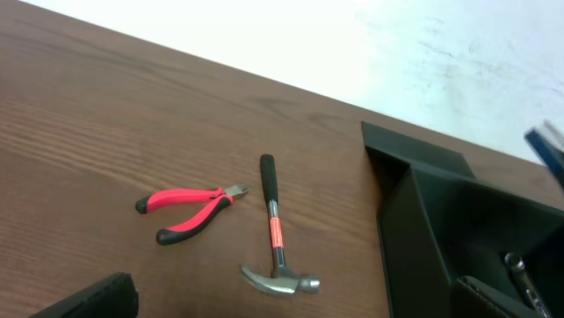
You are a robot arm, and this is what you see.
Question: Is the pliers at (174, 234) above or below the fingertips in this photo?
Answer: Above

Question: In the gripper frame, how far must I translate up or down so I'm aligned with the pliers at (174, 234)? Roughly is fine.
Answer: Down 0.09 m

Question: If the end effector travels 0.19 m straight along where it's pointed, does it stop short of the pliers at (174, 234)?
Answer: No

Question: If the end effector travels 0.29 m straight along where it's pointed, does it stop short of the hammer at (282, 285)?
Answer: No

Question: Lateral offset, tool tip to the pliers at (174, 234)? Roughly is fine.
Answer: Left 0.10 m

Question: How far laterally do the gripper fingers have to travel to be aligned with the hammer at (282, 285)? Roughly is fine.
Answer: Left 0.01 m

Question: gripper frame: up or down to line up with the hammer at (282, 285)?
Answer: Down

